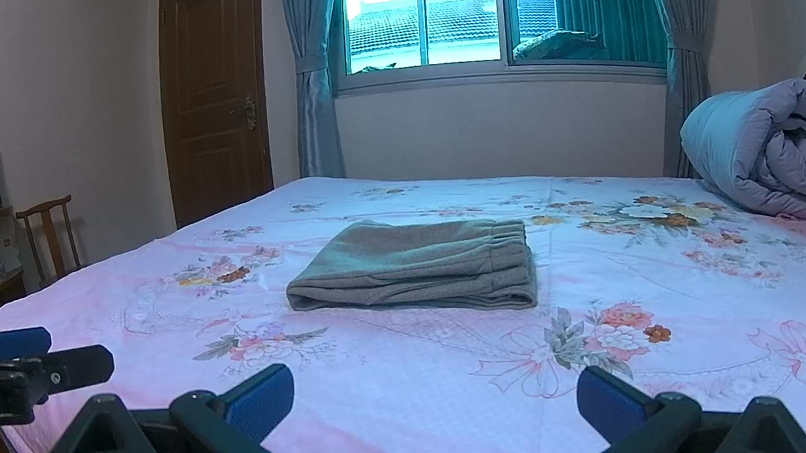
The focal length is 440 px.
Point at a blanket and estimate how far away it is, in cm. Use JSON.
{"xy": [476, 263], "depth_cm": 51.5}
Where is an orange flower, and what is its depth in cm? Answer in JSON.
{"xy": [655, 332], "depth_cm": 40.8}
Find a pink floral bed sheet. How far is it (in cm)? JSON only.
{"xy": [701, 297], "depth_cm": 47.2}
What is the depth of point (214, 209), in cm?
237.6
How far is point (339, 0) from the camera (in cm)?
191.6
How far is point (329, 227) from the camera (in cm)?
95.8
